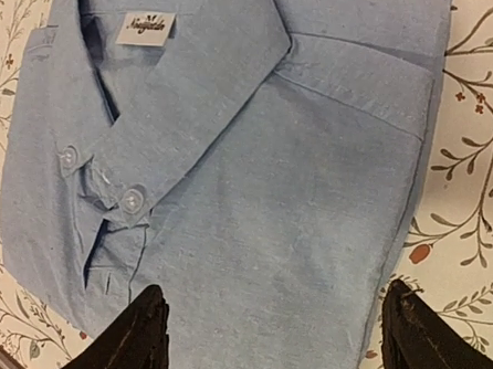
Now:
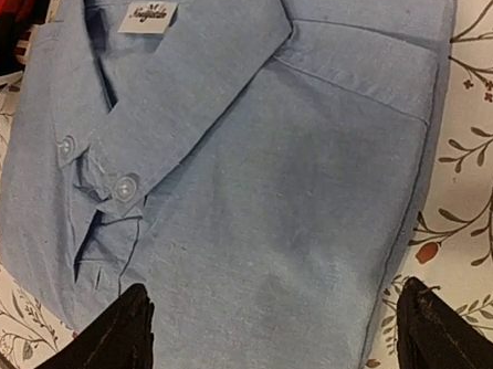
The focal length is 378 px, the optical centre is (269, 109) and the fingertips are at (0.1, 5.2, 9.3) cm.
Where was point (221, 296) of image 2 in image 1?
[229, 298]
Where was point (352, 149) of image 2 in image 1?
[350, 162]
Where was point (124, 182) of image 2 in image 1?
[130, 194]
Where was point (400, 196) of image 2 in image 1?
[396, 206]
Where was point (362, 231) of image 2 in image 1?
[360, 237]
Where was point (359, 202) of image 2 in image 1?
[358, 211]
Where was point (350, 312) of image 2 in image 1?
[350, 310]
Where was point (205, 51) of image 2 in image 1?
[206, 66]
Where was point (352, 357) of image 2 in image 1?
[352, 350]
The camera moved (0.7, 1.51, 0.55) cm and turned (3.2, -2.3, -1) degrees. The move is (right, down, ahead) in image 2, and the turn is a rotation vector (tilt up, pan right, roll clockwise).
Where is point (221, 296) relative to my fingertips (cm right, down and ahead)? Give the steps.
Match in image 1: (229, 298)
Lens distortion: noticeable, but triangulation still works here
Without the rotation = (229, 298) rotated by (-3.2, 2.3, 1) degrees = (240, 324)
Disparity in y = 324 − 296 = 28 px
Pixels from centre = 324 − 109 = 215 px
Depth = (focal length × move down − pixels from centre × move ahead) / disparity = (378 × 1.51 − 215 × 0.55) / 28 = (570.78 − 118.25) / 28 = 452.53 / 28 = 16.2 cm
Right of the camera ≈ -2.3 cm
Down from the camera ≈ 8.8 cm
Offset = (right, down, depth) − fingertips = (-2.3, 8.8, 16.2) − (0.1, 5.2, 9.3) = (-2.4, 3.6, 6.9) cm
If I closed now, would that point be between the fingertips? no
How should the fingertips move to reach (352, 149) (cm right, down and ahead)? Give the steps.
Match in image 1: (350, 162)
Lens distortion: small
Without the rotation = (350, 162) rotated by (-3.2, 2.3, 1) degrees = (366, 186)
Disparity in y = 186 − 149 = 37 px
Pixels from centre = 186 − 109 = 77 px
Depth = (focal length × move down − pixels from centre × move ahead) / disparity = (378 × 1.51 − 77 × 0.55) / 37 = (570.78 − 42.35) / 37 = 528.43 / 37 = 14.3 cm
Right of the camera = (x − centre x) × depth / focal length = (352 − 269) × 14.3 / 378 = 3.1 cm
Down from the camera = (y − centre y) × depth / focal length = (149 − 109) × 14.3 / 378 = 1.5 cm
Offset = (right, down, depth) − fingertips = (3.1, 1.5, 14.3) − (0.1, 5.2, 9.3) = (3.0, -3.7, 5.0) cm
If I closed now, would that point be between the fingertips? no
